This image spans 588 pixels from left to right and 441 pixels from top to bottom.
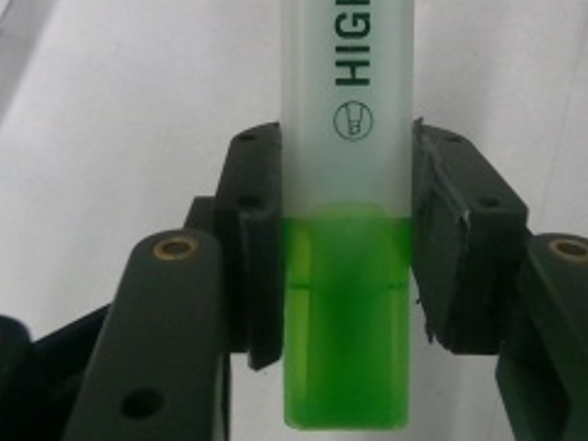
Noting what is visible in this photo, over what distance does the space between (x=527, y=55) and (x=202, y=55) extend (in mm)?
116

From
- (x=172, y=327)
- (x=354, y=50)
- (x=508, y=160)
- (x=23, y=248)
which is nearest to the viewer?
(x=172, y=327)

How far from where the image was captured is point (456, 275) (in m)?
0.081

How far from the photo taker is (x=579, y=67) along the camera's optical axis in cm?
17.2

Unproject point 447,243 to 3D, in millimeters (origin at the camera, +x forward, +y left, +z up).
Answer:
(84, -24, -4)

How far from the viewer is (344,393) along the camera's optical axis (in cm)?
8.9

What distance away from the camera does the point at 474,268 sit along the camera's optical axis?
0.080 meters

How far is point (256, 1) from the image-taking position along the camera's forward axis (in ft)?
0.667

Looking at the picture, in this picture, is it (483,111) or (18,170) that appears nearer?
(483,111)

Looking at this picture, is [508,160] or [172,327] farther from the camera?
[508,160]

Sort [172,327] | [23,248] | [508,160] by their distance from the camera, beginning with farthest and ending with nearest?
[23,248] → [508,160] → [172,327]

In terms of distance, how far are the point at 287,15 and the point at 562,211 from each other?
116 millimetres

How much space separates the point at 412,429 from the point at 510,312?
84 mm

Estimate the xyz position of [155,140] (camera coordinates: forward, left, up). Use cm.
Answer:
(19.5, 5.0, 2.9)

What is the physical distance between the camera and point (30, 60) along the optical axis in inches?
8.52

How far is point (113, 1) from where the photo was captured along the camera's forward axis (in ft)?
0.710

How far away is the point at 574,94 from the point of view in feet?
0.558

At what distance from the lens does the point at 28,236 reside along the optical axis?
19.5 cm

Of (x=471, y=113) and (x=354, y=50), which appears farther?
(x=471, y=113)

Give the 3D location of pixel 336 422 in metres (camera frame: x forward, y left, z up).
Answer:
(0.090, -0.007, -0.034)

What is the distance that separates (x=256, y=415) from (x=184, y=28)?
5.67 inches

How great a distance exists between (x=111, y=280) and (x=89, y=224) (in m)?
0.023

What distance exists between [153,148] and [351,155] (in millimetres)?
125
